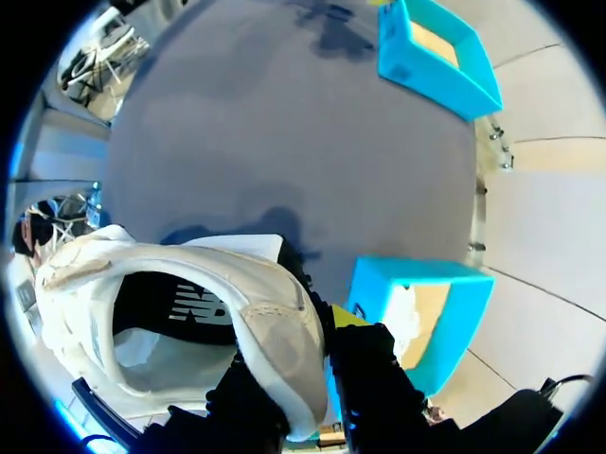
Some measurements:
- Roughly how far is the point at [186, 170] from the point at [460, 170] in the actual scene?
- 62.4 cm
- In this picture, how far from the camera is the point at [212, 120]?
- 29.8 cm
- I wonder if the point at [186, 170] is further away from the camera than the point at [471, 183]. Write 1 for yes and 0 for no.
- 0
